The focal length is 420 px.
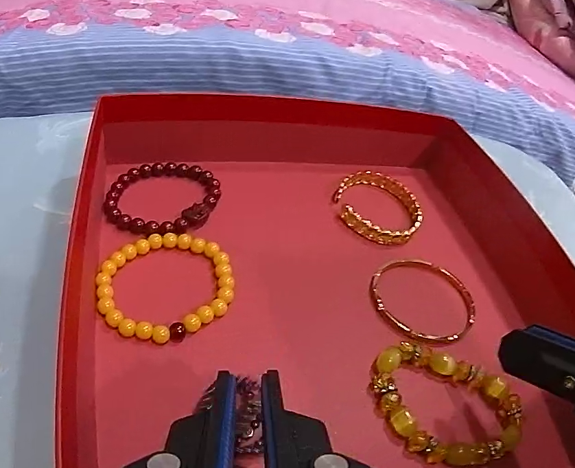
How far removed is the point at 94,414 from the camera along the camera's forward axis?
0.442ft

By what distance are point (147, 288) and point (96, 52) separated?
230 millimetres

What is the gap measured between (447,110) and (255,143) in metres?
0.251

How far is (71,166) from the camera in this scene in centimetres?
23.7

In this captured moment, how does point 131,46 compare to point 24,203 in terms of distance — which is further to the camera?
point 131,46

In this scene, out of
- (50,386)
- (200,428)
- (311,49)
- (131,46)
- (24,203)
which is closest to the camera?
(200,428)

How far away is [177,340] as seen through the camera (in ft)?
0.551

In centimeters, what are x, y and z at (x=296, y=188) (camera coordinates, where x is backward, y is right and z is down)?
(-25.8, 0.5, -2.8)

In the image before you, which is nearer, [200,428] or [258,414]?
[200,428]

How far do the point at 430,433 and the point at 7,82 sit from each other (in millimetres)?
385

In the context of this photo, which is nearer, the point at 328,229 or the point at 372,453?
the point at 372,453

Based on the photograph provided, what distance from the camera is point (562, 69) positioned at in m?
0.859

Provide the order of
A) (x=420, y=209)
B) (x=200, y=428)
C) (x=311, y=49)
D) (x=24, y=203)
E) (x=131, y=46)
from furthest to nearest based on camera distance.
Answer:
1. (x=311, y=49)
2. (x=131, y=46)
3. (x=420, y=209)
4. (x=24, y=203)
5. (x=200, y=428)

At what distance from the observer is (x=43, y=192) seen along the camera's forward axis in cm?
21.7

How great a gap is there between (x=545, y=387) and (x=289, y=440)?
0.109m

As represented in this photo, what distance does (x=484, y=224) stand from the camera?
0.255 metres

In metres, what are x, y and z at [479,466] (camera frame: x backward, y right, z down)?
(-0.152, 0.088, 0.099)

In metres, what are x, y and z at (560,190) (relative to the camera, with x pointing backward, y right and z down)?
(-0.370, 0.283, -0.051)

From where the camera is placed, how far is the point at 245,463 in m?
0.134

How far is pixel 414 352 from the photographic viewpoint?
185 mm

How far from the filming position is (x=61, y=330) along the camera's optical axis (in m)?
0.109

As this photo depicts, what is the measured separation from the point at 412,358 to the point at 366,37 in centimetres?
37.2

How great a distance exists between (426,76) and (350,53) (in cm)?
8.3
